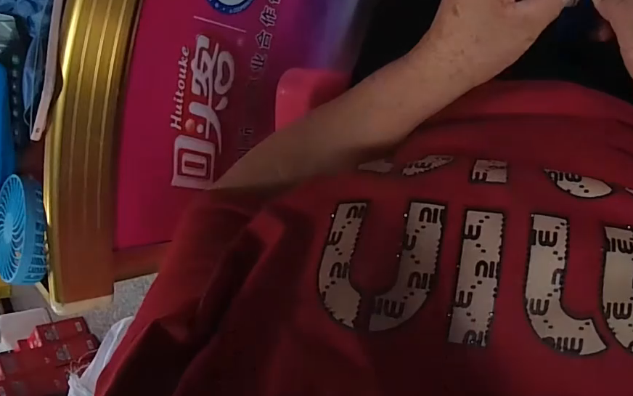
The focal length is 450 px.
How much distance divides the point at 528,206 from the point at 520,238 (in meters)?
0.015

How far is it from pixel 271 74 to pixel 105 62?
23.9cm

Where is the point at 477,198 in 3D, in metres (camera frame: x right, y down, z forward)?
(0.065, 0.001, 0.174)

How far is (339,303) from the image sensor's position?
170 millimetres

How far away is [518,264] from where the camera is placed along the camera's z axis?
0.515 feet

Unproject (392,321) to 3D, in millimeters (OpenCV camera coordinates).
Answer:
(27, 47, 163)

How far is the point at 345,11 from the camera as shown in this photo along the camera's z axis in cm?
62.8

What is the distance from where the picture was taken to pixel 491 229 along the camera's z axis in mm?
166

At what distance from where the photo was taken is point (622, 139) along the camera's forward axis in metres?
0.206

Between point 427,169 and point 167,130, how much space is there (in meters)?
0.331

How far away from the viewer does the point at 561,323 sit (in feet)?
0.479

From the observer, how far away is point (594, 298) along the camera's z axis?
5.55 inches

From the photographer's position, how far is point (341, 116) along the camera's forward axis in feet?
0.905

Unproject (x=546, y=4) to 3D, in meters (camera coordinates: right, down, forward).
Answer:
(0.132, -0.114, 0.220)

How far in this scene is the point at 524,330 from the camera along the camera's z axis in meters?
0.151
